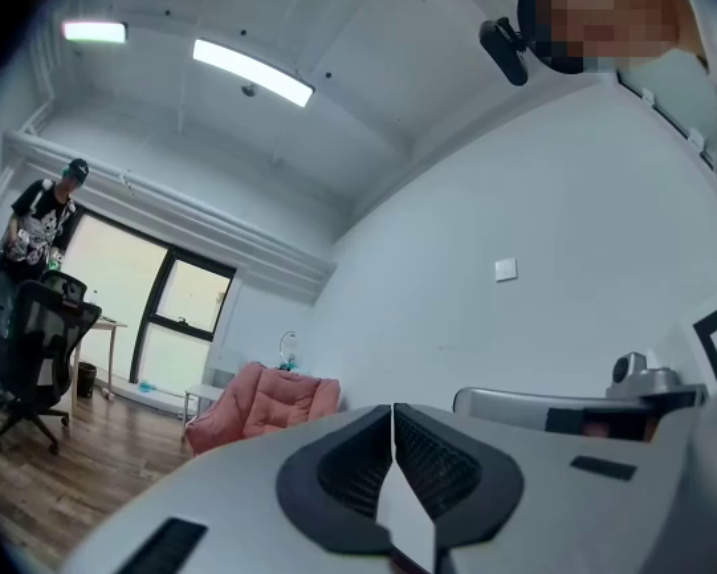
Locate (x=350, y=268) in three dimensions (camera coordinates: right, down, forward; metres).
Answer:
(-0.081, -0.185, 1.994)

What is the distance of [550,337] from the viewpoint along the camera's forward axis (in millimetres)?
442

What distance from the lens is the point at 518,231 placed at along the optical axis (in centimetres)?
65.7

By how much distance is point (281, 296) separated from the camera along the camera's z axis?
8.011 feet

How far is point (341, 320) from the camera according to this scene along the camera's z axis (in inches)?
68.80

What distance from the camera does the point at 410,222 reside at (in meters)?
1.39

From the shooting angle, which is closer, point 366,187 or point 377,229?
point 377,229

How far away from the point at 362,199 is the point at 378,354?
7.691 ft

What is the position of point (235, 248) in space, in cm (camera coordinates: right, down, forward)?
(-147.7, -46.9, 224.9)

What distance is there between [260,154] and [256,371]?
2.79m

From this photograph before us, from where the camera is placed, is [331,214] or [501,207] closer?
[501,207]

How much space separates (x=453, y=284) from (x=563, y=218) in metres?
0.54

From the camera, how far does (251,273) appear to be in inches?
91.01

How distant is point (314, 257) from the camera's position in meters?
2.24

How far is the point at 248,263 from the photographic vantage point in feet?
7.58

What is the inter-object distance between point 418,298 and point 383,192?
1549 mm

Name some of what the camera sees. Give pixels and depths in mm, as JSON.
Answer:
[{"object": "armchair", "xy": [261, 404], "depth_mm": 1005}]
